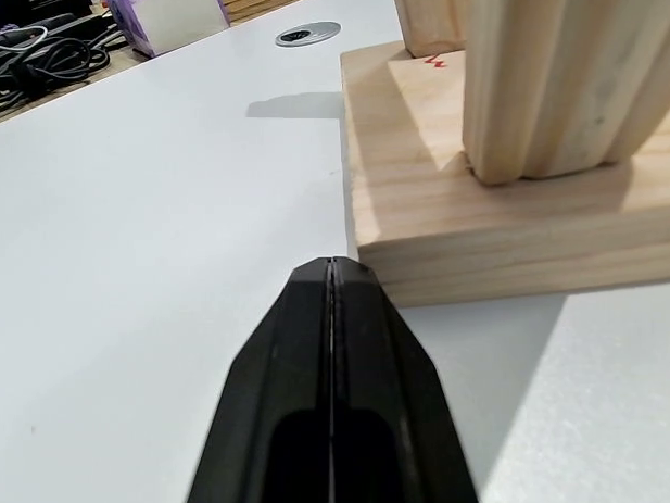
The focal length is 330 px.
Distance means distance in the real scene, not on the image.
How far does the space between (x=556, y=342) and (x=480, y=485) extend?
0.150 ft

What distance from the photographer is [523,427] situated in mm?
86

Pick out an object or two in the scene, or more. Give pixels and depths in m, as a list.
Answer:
- seat board [489, 222]: 0.098 m

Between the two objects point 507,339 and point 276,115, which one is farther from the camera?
point 276,115

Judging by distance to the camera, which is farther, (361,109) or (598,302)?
(361,109)

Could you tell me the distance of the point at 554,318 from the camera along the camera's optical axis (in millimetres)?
100

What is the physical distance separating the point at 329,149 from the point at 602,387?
160 mm

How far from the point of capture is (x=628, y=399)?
87mm

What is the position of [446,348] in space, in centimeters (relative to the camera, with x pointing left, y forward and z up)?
(-3.4, 9.9, -2.9)

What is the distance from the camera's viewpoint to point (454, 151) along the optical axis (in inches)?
4.36

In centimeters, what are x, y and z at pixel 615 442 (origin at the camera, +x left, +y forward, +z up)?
(-7.0, 8.1, -4.8)

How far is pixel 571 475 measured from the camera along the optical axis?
0.079 m

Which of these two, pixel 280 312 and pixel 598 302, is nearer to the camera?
pixel 280 312

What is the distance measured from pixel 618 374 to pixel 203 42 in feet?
1.519

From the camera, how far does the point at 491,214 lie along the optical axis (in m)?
0.100

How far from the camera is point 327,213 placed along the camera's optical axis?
156 mm

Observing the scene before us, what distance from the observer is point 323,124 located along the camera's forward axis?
211 millimetres

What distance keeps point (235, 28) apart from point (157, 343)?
1.359 feet
